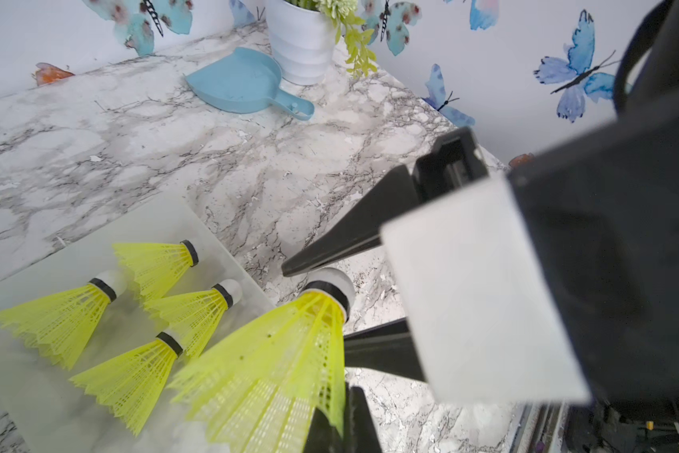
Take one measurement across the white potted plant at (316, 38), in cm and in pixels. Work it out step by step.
True span ≈ 15.6 cm
Edges: (270, 44), (371, 33)
Span in pixels = √((371 - 270)² + (44 - 33)²) = 102 px
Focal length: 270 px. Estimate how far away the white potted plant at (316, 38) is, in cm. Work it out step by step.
Depth = focal length × true span / span in pixels = 270 × 15.6 / 102 = 41.3 cm
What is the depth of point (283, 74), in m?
0.455
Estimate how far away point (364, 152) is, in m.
0.438
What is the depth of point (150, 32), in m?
0.416
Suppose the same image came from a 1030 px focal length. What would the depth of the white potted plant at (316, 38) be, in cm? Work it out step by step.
Depth = focal length × true span / span in pixels = 1030 × 15.6 / 102 = 157.5 cm
